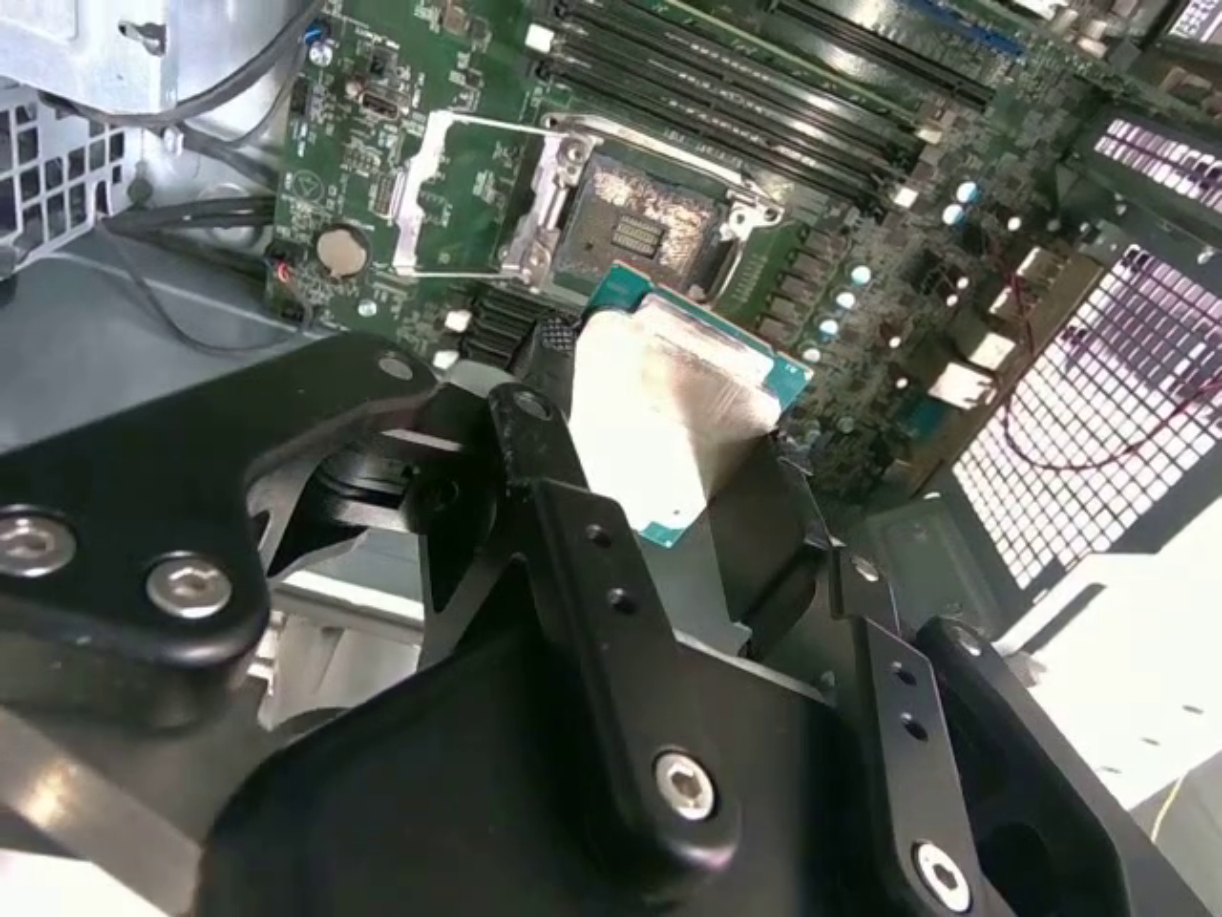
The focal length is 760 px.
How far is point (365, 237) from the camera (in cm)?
31.7
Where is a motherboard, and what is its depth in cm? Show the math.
Location: (837, 172)
Endpoints: (275, 250), (1072, 250)
Size in pixels = 1072 - 275 = 797 px
Real size ≈ 32.5 cm
Depth = focal length * real size / size in pixels = 760 * 32.5 / 797 = 31.0 cm
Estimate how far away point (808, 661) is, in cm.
10.0
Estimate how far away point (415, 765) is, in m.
0.060
